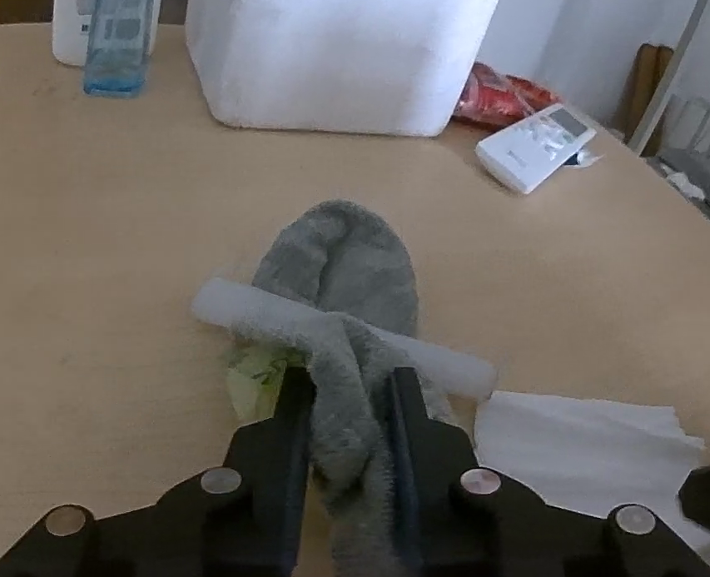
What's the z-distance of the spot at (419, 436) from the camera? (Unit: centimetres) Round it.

10 centimetres

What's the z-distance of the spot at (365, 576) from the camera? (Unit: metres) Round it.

0.09 metres

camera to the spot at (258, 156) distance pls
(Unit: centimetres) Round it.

28 centimetres

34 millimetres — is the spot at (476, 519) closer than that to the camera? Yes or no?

No

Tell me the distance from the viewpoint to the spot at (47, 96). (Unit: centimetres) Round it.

27 centimetres

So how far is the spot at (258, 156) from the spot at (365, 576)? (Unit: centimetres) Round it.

23 centimetres

